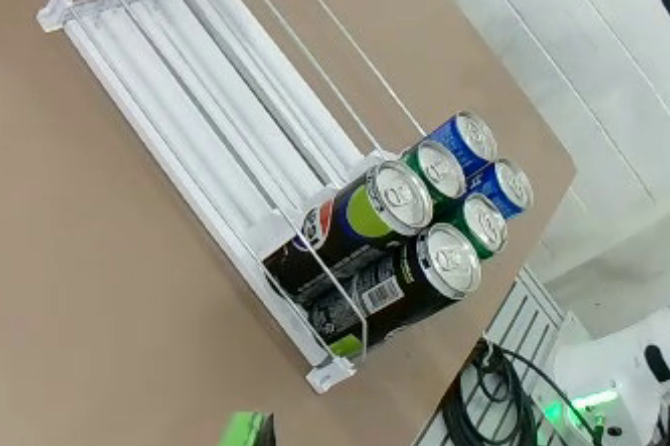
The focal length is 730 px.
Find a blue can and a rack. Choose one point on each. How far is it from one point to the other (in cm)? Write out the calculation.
Blue can: at (499, 181), depth ≈ 61.1 cm
Rack: at (250, 145), depth ≈ 62.5 cm
Gap across the image ≈ 21.6 cm
Depth gap = 62.5 − 61.1 = 1.4 cm
Distance = √(gap across the image² + depth gap²) = √(21.6² + 1.4²) = 21.6 cm
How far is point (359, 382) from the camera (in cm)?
58.8
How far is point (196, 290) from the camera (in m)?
0.52
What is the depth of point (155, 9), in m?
0.63
